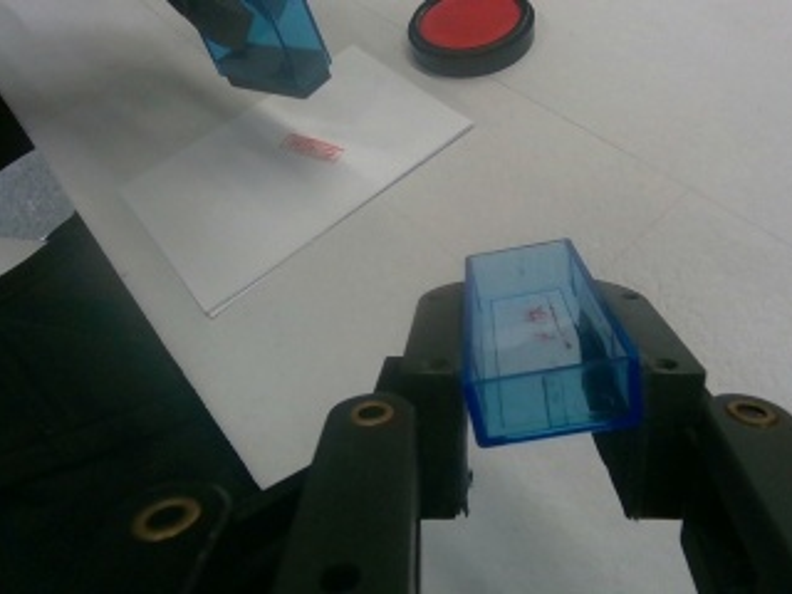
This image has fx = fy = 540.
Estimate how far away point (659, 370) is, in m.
0.073
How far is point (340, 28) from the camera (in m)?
0.322
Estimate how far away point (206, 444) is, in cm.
20.5
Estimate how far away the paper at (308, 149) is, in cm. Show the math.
Actual size: about 14.7 cm
Edges: (166, 254), (403, 79)
Size in pixels = sqrt((403 - 166)^2 + (254 - 79)^2) = 295 px
Depth = focal length * actual size / size in pixels = 540 * 14.7 / 295 = 26.9 cm
